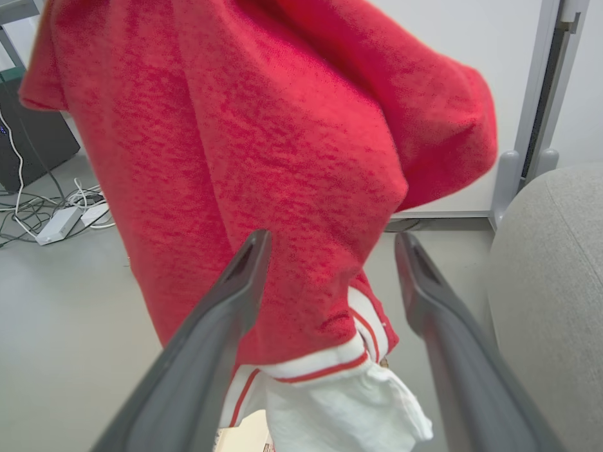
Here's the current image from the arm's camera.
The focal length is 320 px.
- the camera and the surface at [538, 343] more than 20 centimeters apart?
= yes
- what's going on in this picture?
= a piece of red fabric with a white part at the bottom hangs in front of a gripper, with a grey floor, some tangled cables and a rounded grey piece of furniture behind it.
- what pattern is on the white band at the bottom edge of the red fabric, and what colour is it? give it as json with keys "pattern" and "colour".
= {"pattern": "stripe", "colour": "red"}
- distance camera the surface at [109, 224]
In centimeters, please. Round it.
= 119
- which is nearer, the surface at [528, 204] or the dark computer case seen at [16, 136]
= surface at [528, 204]
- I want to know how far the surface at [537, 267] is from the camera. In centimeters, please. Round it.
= 33
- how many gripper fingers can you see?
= two fingers
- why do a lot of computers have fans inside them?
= they blow hot air away so the parts don't overheat.
